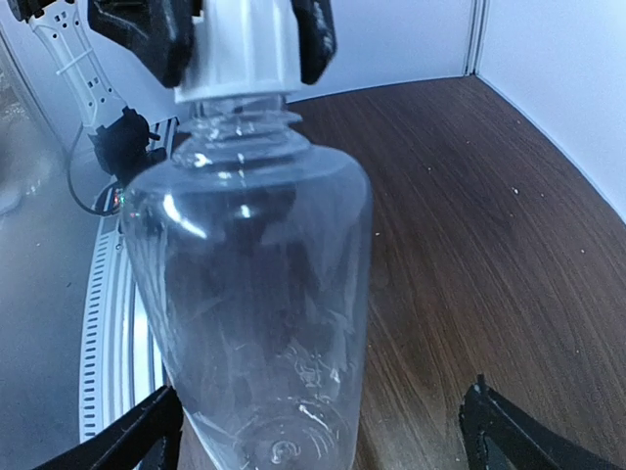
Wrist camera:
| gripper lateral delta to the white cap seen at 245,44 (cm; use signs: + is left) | +1.7 |
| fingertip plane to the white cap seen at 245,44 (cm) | 0.9 |
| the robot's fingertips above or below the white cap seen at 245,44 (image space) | below |
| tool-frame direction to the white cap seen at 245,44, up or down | up |
